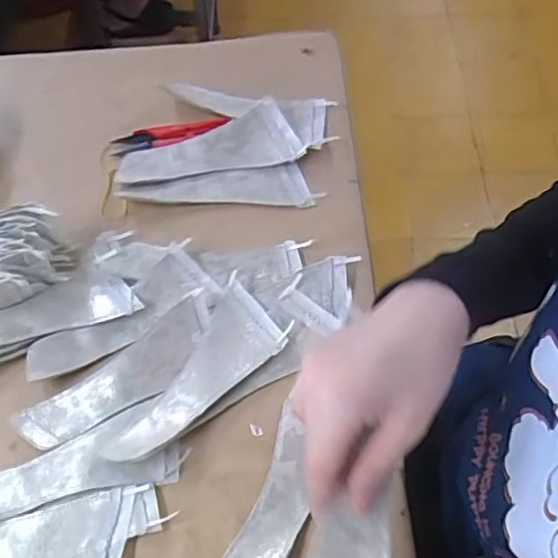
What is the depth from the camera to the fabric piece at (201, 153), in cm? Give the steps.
Edge pixels: (114, 176), (306, 145)
Actual span across the view ≈ 17.5 cm
Span in pixels = √((306 − 114)² + (176 − 145)²) = 194 px
Focal length ≈ 610 px
Distance = focal length × actual span / span in pixels = 610 × 17.5 / 194 = 55.0 cm
